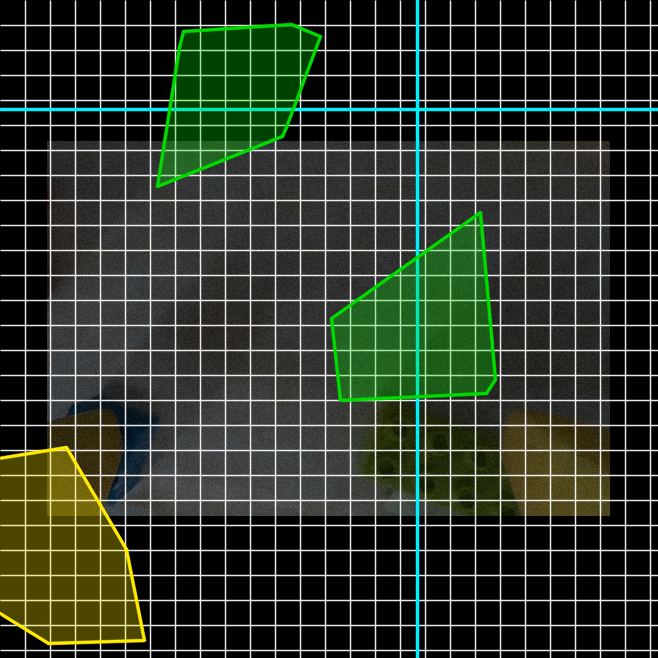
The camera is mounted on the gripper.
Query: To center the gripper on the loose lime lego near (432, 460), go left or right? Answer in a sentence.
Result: I'd say right.
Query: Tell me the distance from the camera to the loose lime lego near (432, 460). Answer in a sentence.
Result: The loose lime lego near (432, 460) sits about 15.0 cm away.
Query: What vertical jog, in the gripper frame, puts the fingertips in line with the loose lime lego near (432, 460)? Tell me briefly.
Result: 5.5 cm down in the wrist view.
